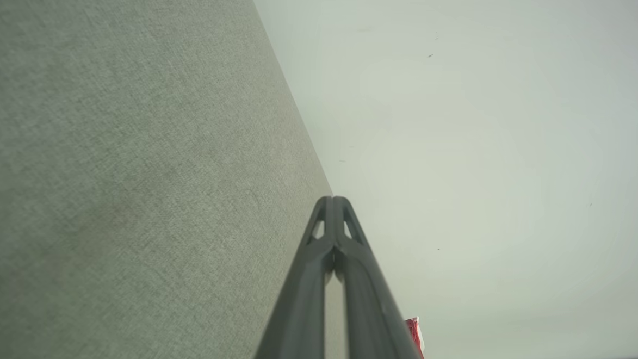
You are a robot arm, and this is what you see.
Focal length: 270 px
Measure the straight-line distance from pixel x=62, y=66 to pixel x=117, y=93.
(A) 27 mm (B) 111 mm (C) 13 mm (D) 54 mm
(A)
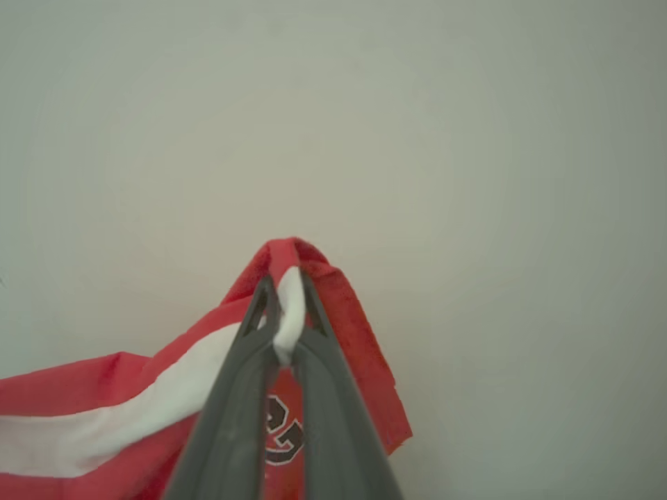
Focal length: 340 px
Measure the straight-line distance from pixel x=226, y=111 to pixel x=505, y=235.
(A) 912 mm (B) 226 mm (C) 1831 mm (D) 454 mm
(B)
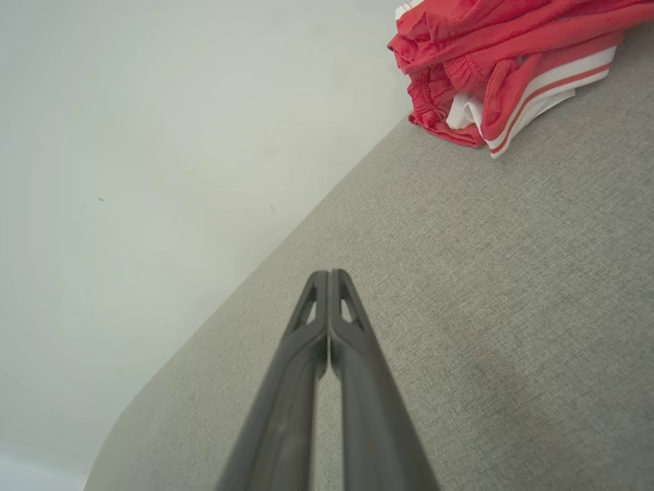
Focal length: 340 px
Measure the straight-line distance from pixel x=561, y=314 to pixel x=231, y=142.
(A) 848 mm (B) 574 mm
(B)
